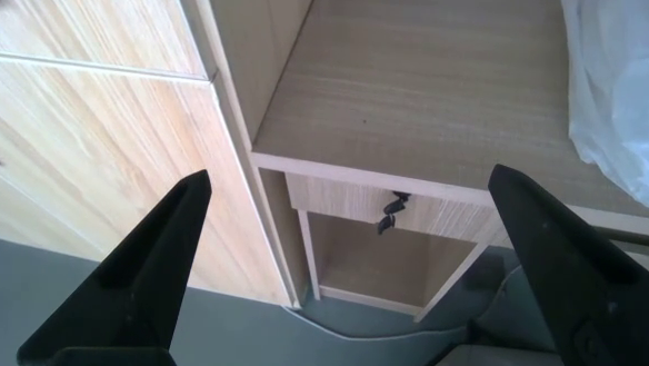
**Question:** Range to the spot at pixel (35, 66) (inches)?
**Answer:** 13.3

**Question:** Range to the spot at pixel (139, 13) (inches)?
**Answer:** 10.6

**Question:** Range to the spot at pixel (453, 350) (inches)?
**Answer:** 37.7

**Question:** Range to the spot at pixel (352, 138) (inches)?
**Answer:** 16.7

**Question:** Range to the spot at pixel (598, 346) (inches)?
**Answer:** 3.2

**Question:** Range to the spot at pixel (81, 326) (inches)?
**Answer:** 2.8

